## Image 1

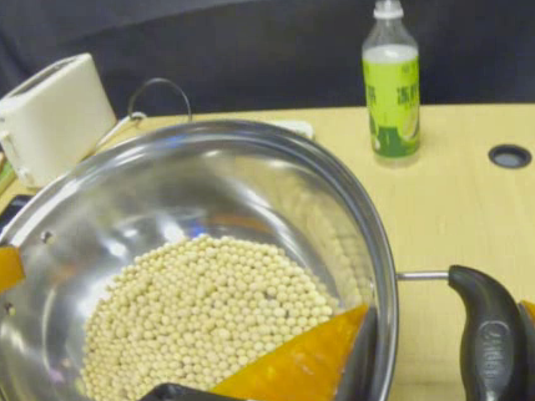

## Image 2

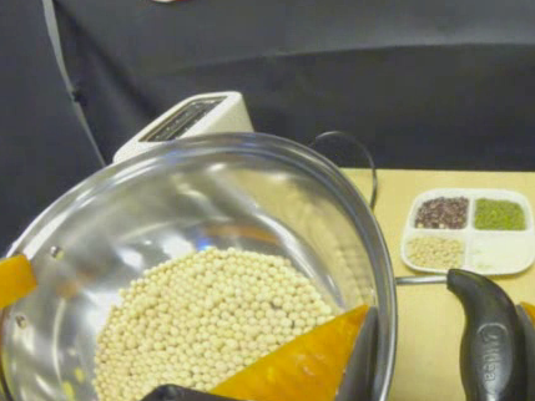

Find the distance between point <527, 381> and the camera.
3.5 in.
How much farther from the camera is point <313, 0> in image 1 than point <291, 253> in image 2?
14.2 in.
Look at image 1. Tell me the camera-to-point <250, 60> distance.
27.6 in.
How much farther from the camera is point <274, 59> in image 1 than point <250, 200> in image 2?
17.2 in.
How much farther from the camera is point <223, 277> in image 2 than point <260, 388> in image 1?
5.9 in.
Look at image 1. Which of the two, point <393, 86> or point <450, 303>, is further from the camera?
Point <393, 86>.
